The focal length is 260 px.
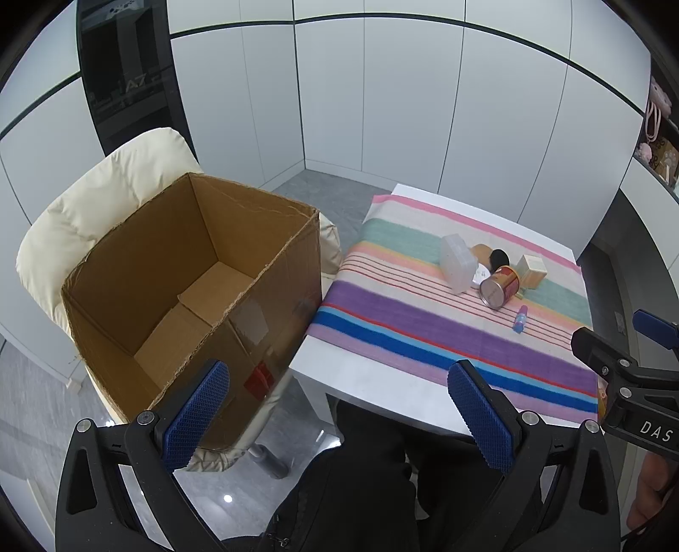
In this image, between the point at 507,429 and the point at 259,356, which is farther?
the point at 259,356

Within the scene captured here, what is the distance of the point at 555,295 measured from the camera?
40.9cm

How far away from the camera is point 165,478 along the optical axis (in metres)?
0.040

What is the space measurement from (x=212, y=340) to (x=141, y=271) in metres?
0.288

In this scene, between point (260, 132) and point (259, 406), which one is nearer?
point (259, 406)

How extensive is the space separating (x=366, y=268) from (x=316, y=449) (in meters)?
0.550

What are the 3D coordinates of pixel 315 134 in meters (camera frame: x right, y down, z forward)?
(-0.138, -0.947, 1.418)

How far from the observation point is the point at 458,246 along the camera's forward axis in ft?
1.258

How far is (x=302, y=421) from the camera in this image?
701mm

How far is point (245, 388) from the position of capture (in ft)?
0.944

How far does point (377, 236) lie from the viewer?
511mm

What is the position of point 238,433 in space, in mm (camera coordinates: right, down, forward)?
(-145, 215, 318)

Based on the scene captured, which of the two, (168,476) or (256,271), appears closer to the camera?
(168,476)

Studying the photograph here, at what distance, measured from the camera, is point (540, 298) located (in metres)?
0.407

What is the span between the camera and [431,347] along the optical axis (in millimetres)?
361

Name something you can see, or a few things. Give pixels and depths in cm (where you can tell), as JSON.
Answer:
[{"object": "cream chair", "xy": [106, 187]}, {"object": "can", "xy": [500, 287], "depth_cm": 36.1}]

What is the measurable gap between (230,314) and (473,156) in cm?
128.4

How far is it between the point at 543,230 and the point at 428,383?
4.146 ft
